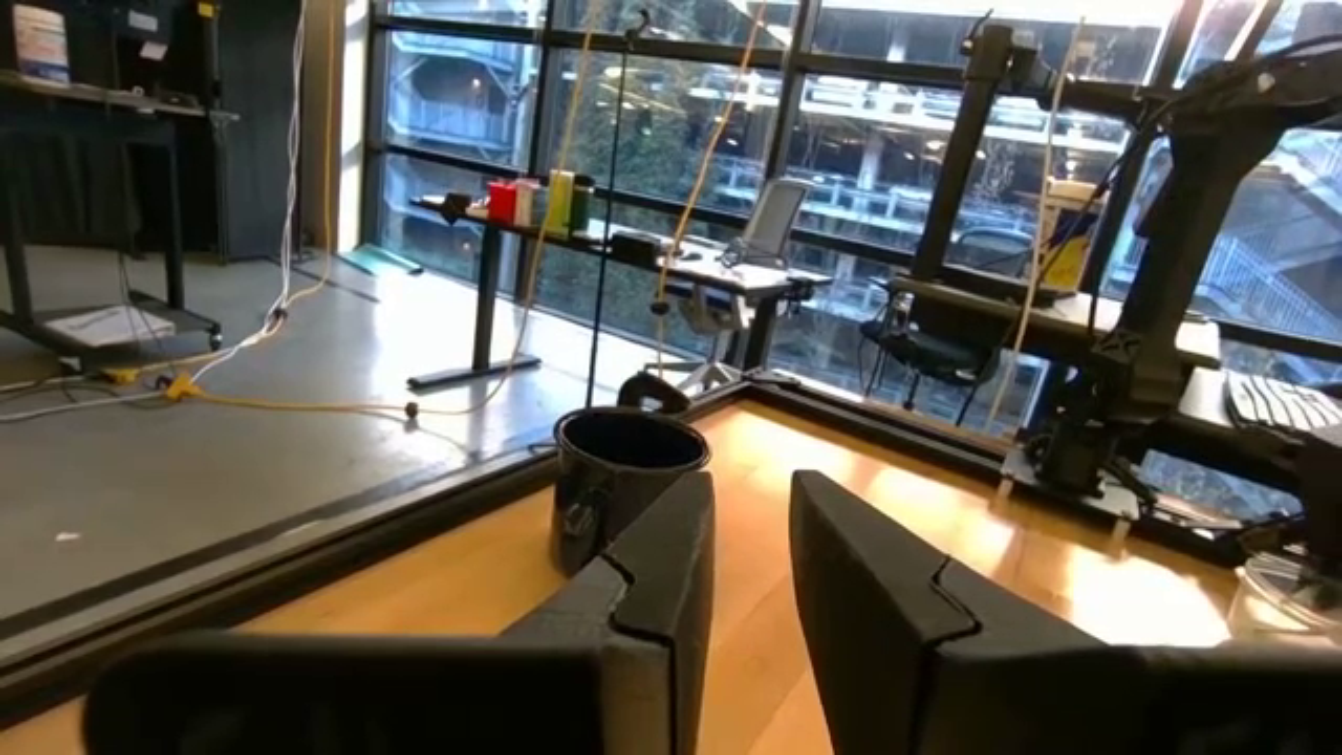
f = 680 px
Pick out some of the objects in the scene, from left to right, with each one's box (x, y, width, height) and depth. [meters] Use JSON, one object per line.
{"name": "black standing desk", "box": [0, 71, 235, 300], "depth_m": 2.254}
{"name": "black standing desk", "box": [407, 197, 425, 193], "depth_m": 2.089}
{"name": "red box", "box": [489, 182, 27, 42], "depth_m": 2.313}
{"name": "gray office chair", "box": [661, 178, 148, 212], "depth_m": 2.362}
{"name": "black standing desk", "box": [889, 275, 331, 94], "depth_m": 0.991}

